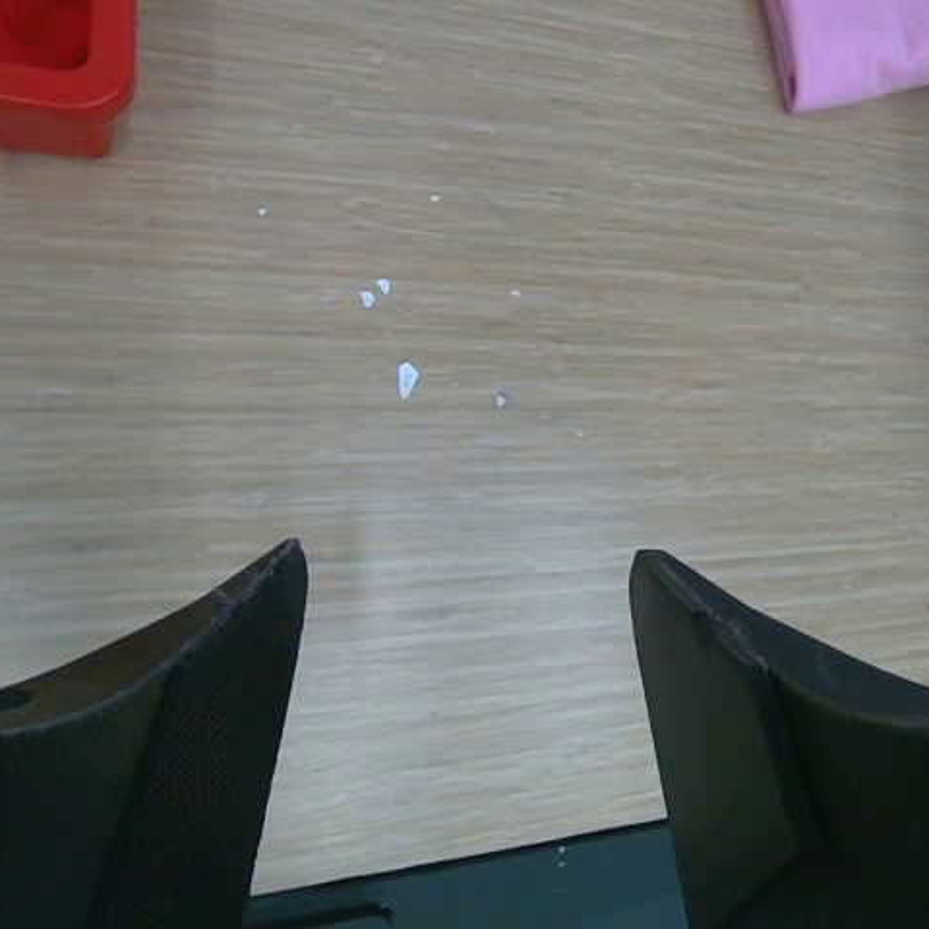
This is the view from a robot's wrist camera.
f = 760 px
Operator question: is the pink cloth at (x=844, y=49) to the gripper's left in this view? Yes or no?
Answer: No
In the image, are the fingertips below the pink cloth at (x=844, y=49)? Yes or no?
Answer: Yes
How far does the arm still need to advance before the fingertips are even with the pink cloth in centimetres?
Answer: ~36.5 cm
